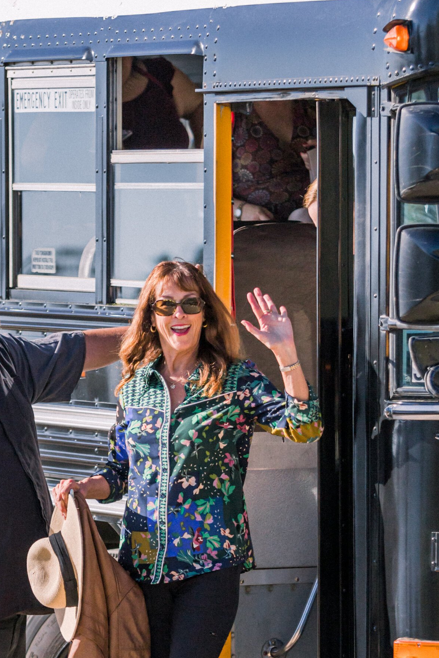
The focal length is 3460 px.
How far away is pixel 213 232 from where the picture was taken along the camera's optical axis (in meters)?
9.59

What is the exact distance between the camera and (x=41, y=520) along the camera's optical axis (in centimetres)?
943

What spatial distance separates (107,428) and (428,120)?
275 cm

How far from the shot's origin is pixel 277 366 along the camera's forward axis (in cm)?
1059

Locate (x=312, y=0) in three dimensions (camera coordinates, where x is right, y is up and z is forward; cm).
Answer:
(25, 88, 926)

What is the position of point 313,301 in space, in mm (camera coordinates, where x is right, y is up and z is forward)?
(275, 81, 10151)

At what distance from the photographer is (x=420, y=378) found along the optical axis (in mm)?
8583

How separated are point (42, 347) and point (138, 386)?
585 mm

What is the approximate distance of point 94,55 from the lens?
34.4 feet

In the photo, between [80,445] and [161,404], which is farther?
[80,445]

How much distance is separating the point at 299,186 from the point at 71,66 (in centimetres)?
90

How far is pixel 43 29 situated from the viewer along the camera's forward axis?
35.6 feet

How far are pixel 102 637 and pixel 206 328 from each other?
875mm

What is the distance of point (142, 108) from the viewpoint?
10424mm

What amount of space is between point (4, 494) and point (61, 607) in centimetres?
47

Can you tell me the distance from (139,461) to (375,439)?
2.38 feet

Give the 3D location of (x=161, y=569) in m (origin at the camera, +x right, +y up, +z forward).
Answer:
(-0.15, -0.62, 8.97)

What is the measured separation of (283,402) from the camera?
29.3ft

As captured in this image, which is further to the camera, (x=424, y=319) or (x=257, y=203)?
(x=257, y=203)

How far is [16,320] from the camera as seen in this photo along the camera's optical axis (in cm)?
1110
